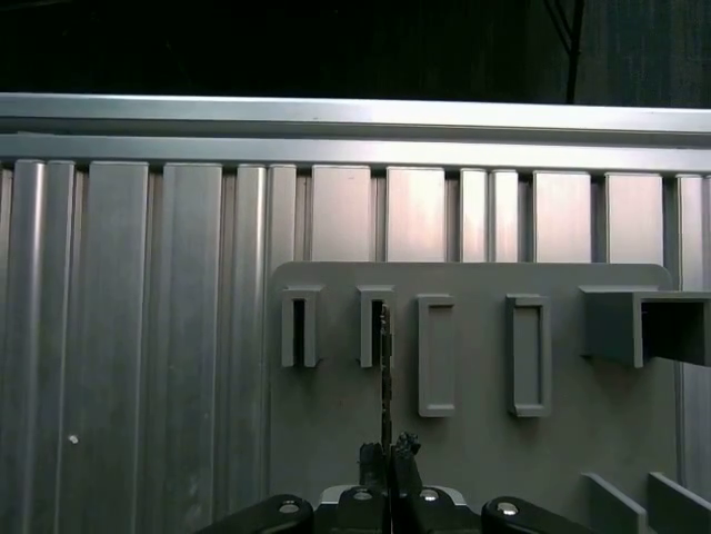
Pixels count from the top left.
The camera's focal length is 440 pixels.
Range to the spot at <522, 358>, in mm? The camera is 216 millimetres from the spot at <522, 358>.
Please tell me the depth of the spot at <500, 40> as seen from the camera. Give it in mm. It's roughly 1064 millimetres from the lens.
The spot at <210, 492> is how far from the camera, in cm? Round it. The spot at <210, 492> sits about 23 centimetres away.
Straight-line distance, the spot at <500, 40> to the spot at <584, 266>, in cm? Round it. I'd say 103 centimetres.
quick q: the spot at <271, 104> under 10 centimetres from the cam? No
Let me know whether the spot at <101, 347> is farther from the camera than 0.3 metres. No
